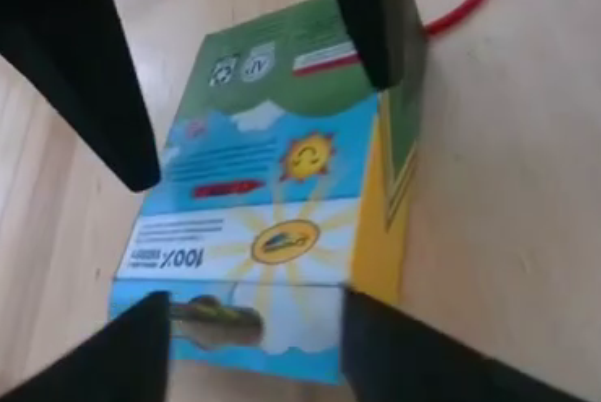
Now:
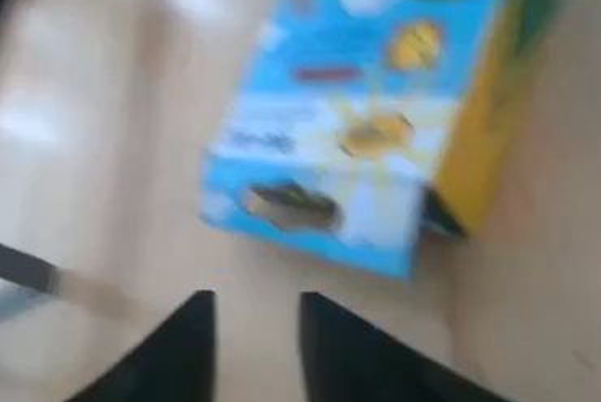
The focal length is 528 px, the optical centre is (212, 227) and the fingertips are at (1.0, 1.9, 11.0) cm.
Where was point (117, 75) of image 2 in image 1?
[30, 154]
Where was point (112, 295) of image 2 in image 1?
[1, 382]
